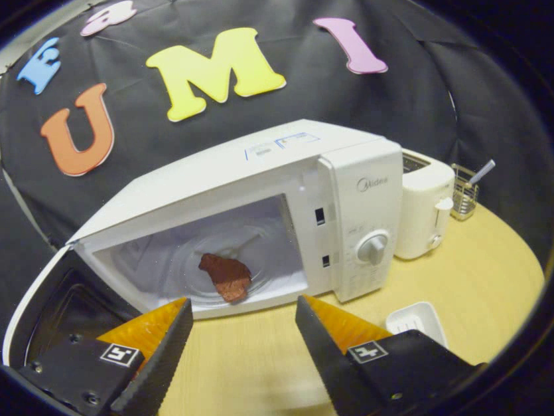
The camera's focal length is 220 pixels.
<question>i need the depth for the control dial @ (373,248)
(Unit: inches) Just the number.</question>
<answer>8.1</answer>
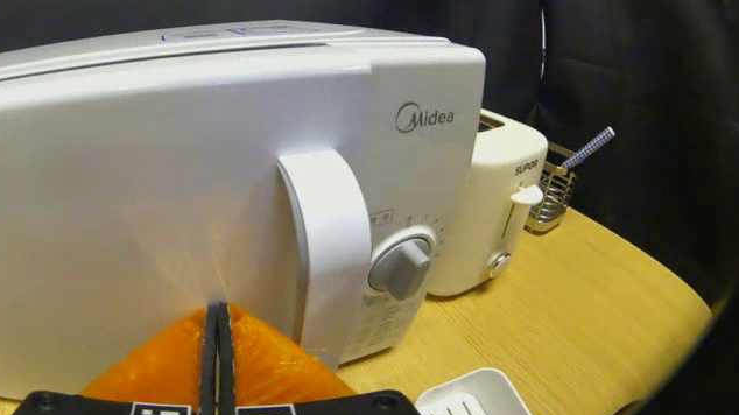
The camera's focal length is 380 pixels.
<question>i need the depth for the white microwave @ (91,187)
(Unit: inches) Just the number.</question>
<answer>3.3</answer>
